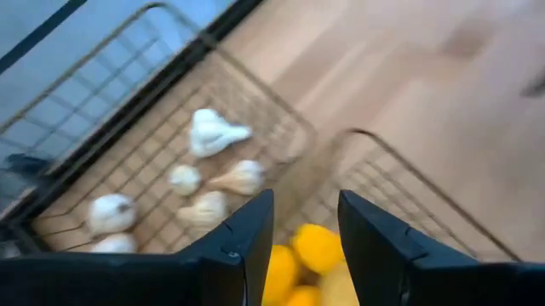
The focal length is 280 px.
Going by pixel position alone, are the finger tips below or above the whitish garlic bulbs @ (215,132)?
below

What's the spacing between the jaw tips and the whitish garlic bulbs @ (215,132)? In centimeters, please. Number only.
22.8

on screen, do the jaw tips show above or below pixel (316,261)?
above

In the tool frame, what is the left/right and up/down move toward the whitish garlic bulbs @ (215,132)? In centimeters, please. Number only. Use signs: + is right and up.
[-7.9, -2.8]

